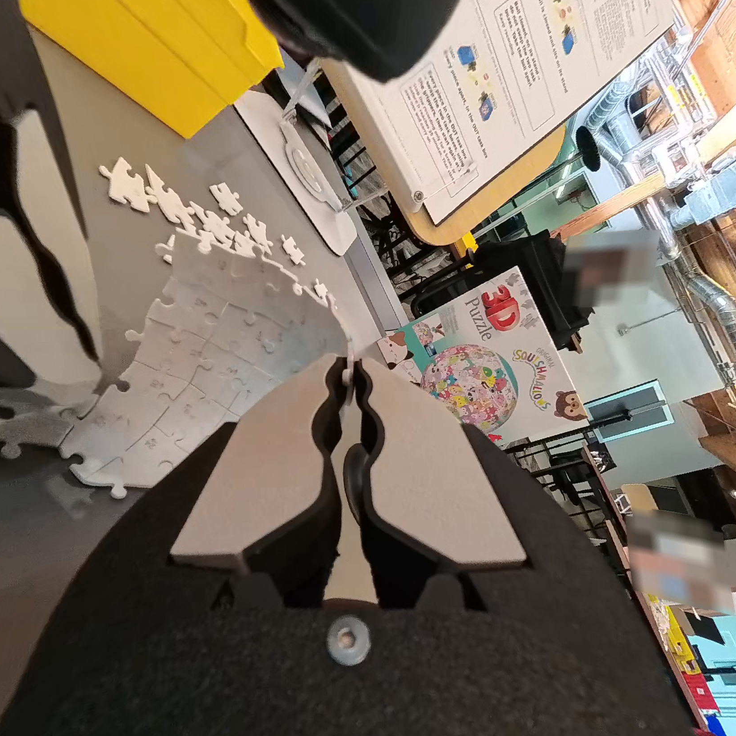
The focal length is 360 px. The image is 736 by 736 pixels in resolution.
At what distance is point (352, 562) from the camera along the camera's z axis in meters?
0.26

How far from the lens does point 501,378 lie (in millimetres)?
447

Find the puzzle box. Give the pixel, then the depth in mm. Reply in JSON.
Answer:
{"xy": [485, 361], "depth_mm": 451}

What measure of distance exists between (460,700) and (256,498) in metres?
0.05

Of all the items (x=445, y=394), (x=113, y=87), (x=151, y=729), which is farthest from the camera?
(x=445, y=394)

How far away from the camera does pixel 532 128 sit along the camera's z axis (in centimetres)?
47.1

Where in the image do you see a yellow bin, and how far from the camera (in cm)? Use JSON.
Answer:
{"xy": [146, 39], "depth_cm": 24.6}

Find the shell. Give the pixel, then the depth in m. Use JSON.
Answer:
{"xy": [220, 355], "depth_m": 0.183}

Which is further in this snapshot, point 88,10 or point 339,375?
point 88,10

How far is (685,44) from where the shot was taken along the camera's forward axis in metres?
3.71

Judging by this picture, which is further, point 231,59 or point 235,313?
point 231,59

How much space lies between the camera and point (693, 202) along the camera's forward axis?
12.232 feet

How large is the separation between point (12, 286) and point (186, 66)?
10.62 inches

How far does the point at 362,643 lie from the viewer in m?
0.05

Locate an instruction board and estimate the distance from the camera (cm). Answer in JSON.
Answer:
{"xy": [502, 78], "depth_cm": 44.3}

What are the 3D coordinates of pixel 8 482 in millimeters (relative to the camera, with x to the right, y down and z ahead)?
(-131, 42, 123)

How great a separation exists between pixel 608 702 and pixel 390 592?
22.9 cm

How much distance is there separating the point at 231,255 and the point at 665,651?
3.13m

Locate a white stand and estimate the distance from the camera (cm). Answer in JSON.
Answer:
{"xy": [314, 181], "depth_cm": 52.7}

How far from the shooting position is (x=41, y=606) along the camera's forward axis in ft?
0.38

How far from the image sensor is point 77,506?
0.14 metres

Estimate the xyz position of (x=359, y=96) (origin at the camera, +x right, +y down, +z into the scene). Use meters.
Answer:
(-0.009, -0.272, 0.384)
